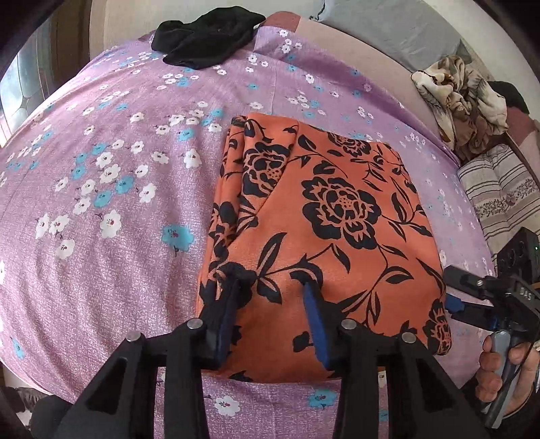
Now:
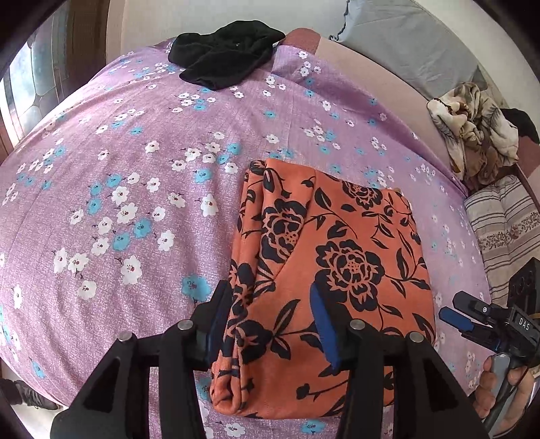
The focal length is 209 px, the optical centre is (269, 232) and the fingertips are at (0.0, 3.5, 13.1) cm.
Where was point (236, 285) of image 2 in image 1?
[218, 225]
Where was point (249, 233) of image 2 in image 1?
[231, 174]
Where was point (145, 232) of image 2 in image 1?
[127, 188]
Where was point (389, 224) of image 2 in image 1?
[380, 171]
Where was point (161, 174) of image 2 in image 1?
[145, 137]
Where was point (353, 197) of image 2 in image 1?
[340, 145]
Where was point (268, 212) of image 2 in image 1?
[248, 153]
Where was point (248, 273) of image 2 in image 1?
[230, 212]
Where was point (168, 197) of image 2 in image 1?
[151, 155]
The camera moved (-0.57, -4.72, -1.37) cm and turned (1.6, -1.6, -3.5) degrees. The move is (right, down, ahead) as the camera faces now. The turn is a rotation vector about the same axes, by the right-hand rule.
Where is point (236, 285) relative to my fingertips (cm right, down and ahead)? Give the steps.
In image 1: (218, 225)
Lens distortion: small
Corrected for the turn = (218, 225) rotated by (-1.6, 1.6, 3.5) degrees = (225, 228)
Shift in y = 228 − 285 = -57 px
Pixels from centre = 228 − 232 = -4 px
Depth = (focal length × move down − pixels from centre × move ahead) ÷ shift = (209 × (-4.72) − (-4) × (-1.37)) ÷ (-57) = (-986.48 − 5.48) ÷ (-57) = -991.96 ÷ (-57) = 17.4 cm
Right of the camera = (x − centre x) × depth ÷ focal length = (236 − 269) × 17.4 ÷ 209 = -2.7 cm
Down from the camera = (y − centre y) × depth ÷ focal length = (285 − 232) × 17.4 ÷ 209 = 4.4 cm
From the fingertips = (right, down, depth) − fingertips = (-2.7, 4.4, 17.4) − (0.0, 3.5, 13.1) = (-2.7, 0.9, 4.3) cm
Would the fingertips close on that exact spot? no
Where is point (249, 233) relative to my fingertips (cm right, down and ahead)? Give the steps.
In image 1: (231, 174)
Lens distortion: small
Corrected for the turn = (231, 174) rotated by (-1.6, 1.6, 3.5) degrees = (241, 178)
Shift in y = 178 − 233 = -55 px
Pixels from centre = 178 − 232 = -54 px
Depth = (focal length × move down − pixels from centre × move ahead) ÷ shift = (209 × (-4.72) − (-54) × (-1.37)) ÷ (-55) = (-986.48 − 73.98) ÷ (-55) = -1060.46 ÷ (-55) = 19.3 cm
Right of the camera = (x − centre x) × depth ÷ focal length = (249 − 269) × 19.3 ÷ 209 = -1.8 cm
Down from the camera = (y − centre y) × depth ÷ focal length = (233 − 232) × 19.3 ÷ 209 = 0.1 cm
From the fingertips = (right, down, depth) − fingertips = (-1.8, 0.1, 19.3) − (0.0, 3.5, 13.1) = (-1.8, -3.4, 6.2) cm
Would the fingertips close on that exact spot? no
